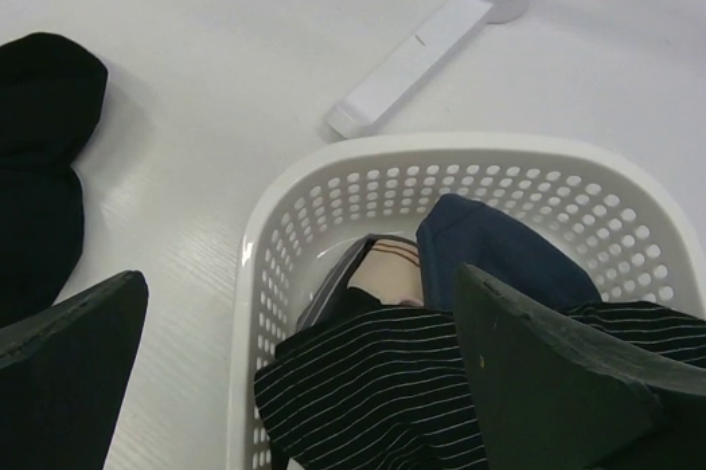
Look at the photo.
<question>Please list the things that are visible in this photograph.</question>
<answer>A perforated basket holding several fabric items, a black cloth item, a white strip-like object and two dark gripper fingers are visible on a white surface.</answer>
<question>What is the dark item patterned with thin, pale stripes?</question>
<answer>A piece of striped fabric</answer>
<question>How far left or right of the fingertips is the white basket @ (328, 175), in millimeters? Answer in a sentence.</question>
<answer>Compared with the fingertips, the white basket @ (328, 175) sits off to the side by 13 mm right.</answer>
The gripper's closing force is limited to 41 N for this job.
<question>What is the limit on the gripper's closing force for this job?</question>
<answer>41 N</answer>
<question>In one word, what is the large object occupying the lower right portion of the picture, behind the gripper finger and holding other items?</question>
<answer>Basket</answer>
